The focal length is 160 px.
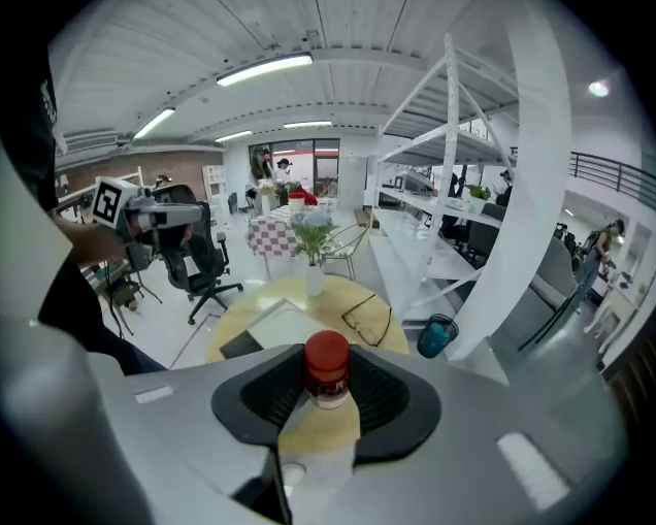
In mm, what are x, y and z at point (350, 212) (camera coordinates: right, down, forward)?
(740, -1657, 5042)

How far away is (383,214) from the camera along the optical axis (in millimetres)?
2283

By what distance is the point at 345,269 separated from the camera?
207.0 cm

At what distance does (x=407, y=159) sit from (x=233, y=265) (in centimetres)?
274.3

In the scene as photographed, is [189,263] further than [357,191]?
No

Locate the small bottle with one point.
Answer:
[328, 375]

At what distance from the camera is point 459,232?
5.068 ft

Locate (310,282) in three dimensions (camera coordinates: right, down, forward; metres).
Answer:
(-0.059, 0.068, 0.535)

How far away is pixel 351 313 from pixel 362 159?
5339 millimetres

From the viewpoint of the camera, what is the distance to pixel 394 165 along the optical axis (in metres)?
4.507

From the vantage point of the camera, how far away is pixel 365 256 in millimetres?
2400

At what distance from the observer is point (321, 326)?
368 millimetres

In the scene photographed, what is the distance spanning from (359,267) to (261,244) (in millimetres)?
1305

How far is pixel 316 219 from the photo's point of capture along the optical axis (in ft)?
1.462

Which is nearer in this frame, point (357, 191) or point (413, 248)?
point (413, 248)

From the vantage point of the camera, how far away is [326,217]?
450 mm

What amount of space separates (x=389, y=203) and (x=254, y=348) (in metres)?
5.964

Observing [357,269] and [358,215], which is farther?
[358,215]
